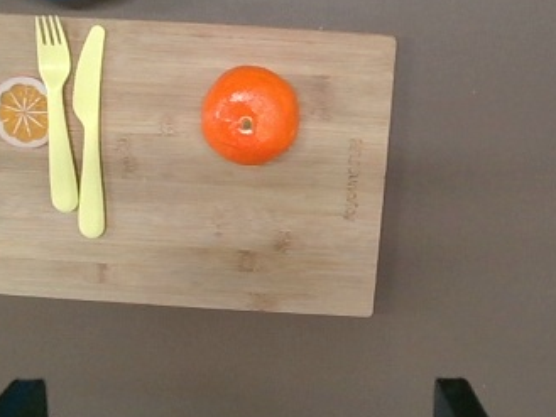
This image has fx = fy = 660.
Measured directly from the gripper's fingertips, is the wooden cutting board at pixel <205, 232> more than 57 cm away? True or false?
false
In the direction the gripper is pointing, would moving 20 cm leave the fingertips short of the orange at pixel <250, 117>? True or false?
true
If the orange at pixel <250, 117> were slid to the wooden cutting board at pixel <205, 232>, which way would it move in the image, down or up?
down
